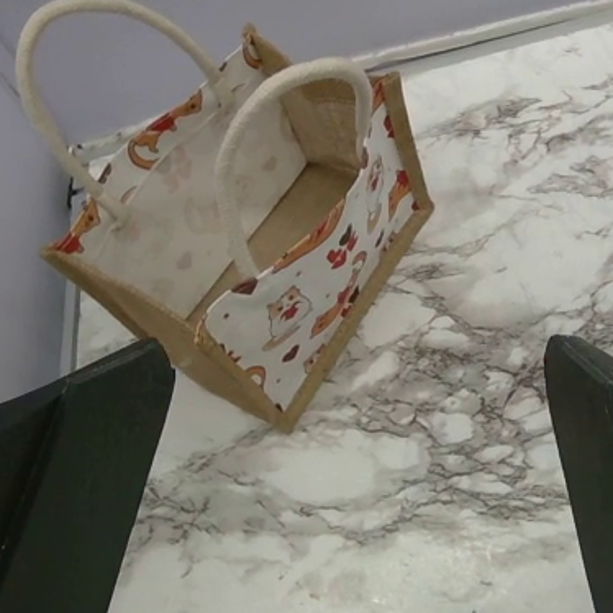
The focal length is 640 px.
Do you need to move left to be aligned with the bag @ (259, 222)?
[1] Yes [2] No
1

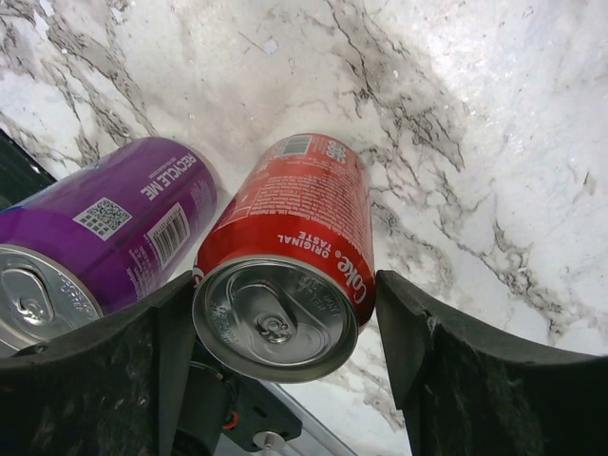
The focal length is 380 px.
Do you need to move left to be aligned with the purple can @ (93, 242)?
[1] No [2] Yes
2

